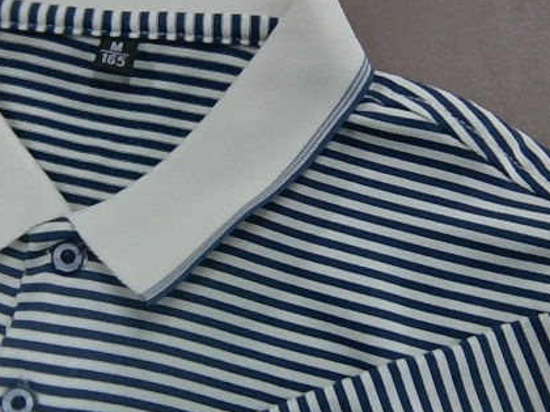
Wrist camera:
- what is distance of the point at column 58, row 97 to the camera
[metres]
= 0.225
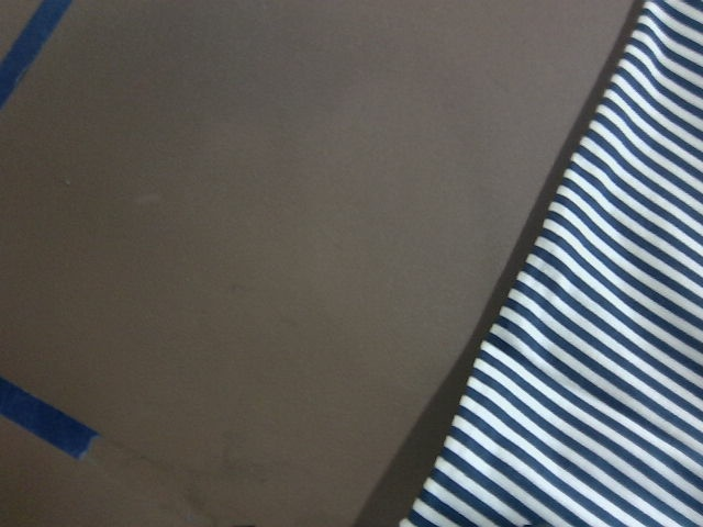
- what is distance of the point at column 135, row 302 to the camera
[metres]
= 0.167
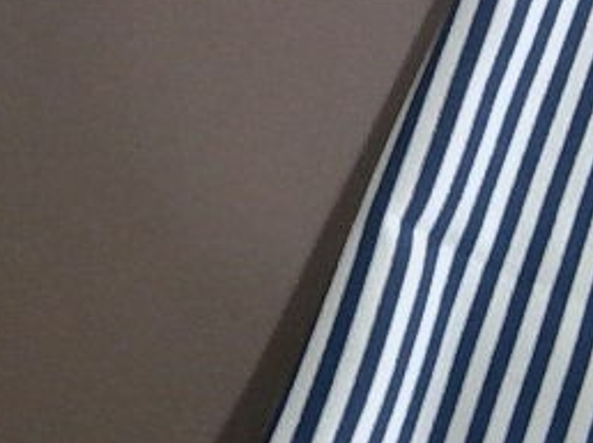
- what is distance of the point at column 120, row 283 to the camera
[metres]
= 0.187
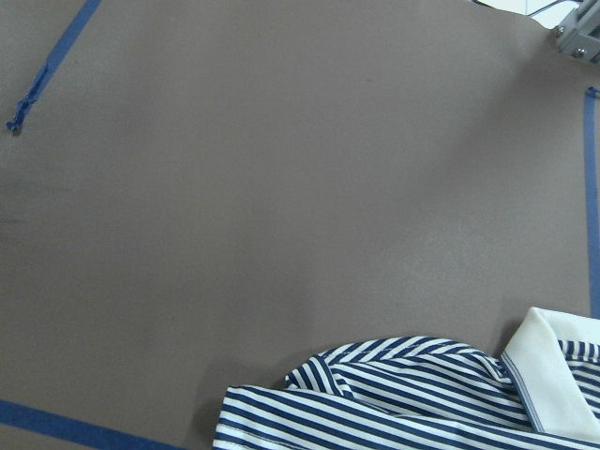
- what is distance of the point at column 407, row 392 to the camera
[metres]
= 0.244
